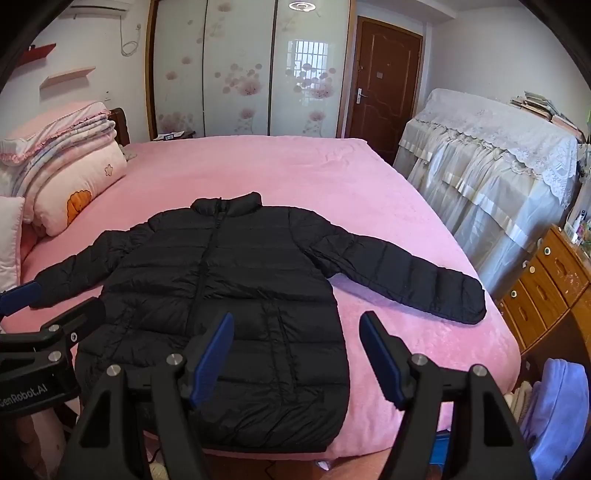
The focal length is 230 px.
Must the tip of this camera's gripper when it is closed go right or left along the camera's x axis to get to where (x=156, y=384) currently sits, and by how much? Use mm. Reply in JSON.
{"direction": "left", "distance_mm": 50}

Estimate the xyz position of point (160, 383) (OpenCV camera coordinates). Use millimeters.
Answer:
(-47, 45, 58)

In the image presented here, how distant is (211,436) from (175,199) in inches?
28.78

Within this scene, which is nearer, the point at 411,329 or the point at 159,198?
the point at 411,329

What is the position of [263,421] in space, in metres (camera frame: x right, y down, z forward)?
(-0.043, 0.211, 0.228)

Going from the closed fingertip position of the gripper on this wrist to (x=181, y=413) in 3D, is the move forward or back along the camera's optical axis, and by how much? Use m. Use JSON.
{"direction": "back", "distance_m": 0.080}

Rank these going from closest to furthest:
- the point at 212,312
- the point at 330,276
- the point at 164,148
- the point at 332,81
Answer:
the point at 212,312 < the point at 330,276 < the point at 164,148 < the point at 332,81

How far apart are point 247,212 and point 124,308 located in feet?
1.29

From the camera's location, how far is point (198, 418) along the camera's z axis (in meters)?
0.22

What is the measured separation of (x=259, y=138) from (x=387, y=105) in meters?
2.02

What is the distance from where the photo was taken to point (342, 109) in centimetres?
188.1

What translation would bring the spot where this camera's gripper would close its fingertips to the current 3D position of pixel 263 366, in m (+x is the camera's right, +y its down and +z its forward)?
(-0.050, 0.123, 0.164)

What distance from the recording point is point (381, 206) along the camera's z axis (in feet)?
2.34

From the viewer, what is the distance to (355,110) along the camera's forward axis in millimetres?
2363

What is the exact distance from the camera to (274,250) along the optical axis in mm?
478

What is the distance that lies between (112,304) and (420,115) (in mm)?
2312

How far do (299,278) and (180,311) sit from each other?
22.2 cm

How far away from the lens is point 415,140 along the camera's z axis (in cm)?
151.6

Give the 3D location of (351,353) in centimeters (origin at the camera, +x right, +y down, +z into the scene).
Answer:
(9.0, 16.6, 34.7)

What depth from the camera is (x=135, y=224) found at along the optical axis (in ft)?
1.92

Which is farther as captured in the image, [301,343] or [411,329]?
[411,329]

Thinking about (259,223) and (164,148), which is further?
(164,148)

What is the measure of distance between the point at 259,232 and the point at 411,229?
0.45 meters

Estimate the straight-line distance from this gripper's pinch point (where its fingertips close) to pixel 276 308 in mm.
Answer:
246

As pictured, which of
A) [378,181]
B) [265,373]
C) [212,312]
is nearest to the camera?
[265,373]

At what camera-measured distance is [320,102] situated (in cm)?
184.2

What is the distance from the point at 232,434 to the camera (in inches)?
8.30
